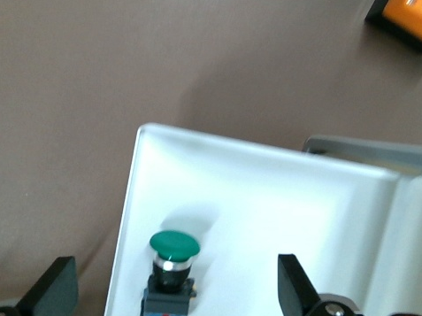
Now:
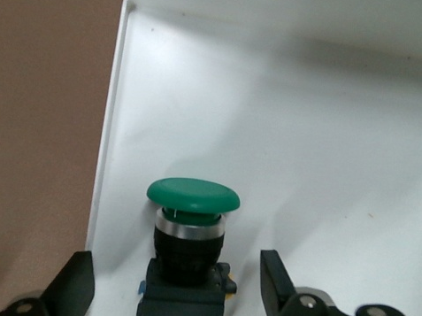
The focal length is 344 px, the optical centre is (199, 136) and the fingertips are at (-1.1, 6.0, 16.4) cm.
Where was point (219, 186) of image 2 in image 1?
[189, 238]
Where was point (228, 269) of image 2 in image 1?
[193, 282]
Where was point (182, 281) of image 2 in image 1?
[166, 290]
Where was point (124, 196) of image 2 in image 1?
[135, 239]
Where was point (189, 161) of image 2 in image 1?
[173, 220]
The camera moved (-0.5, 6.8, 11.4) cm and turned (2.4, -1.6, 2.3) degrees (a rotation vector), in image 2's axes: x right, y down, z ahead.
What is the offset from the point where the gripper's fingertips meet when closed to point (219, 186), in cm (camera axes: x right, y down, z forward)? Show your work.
Same point in image 1: (189, 238)
Lens distortion: small
With the camera's turn undone = (189, 238) rotated by (-2.4, 1.6, -2.3) degrees = (203, 254)
Shift in y = 254 − 186 = 68 px
Pixels from centre = 254 − 136 = 118 px
Depth = (focal length × move down − pixels from centre × move ahead) ÷ shift = (344 × 6.8 − 118 × 11.4) ÷ 68 = (2339.2 − 1345.2) ÷ 68 = 994 ÷ 68 = 14.6 cm
Right of the camera = (x − centre x) × depth ÷ focal length = (219 − 199) × 14.6 ÷ 344 = 0.8 cm
Down from the camera = (y − centre y) × depth ÷ focal length = (186 − 136) × 14.6 ÷ 344 = 2.1 cm
Offset = (right, down, depth) − fingertips = (0.8, 2.1, 14.6) − (-1.1, 6.0, 16.4) = (1.9, -3.9, -1.8) cm
Is that point where the fingertips would close? no
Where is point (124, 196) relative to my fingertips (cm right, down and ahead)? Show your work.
Same point in image 1: (135, 239)
Lens distortion: small
With the camera's turn undone = (135, 239) rotated by (-2.4, 1.6, -2.3) degrees = (149, 257)
Shift in y = 257 − 196 = 61 px
Pixels from centre = 257 − 136 = 121 px
Depth = (focal length × move down − pixels from centre × move ahead) ÷ shift = (344 × 6.8 − 121 × 11.4) ÷ 61 = (2339.2 − 1379.4) ÷ 61 = 959.8 ÷ 61 = 15.7 cm
Right of the camera = (x − centre x) × depth ÷ focal length = (124 − 199) × 15.7 ÷ 344 = -3.4 cm
Down from the camera = (y − centre y) × depth ÷ focal length = (196 − 136) × 15.7 ÷ 344 = 2.7 cm
Offset = (right, down, depth) − fingertips = (-3.4, 2.7, 15.7) − (-1.1, 6.0, 16.4) = (-2.3, -3.3, -0.7) cm
Is that point where the fingertips would close? no
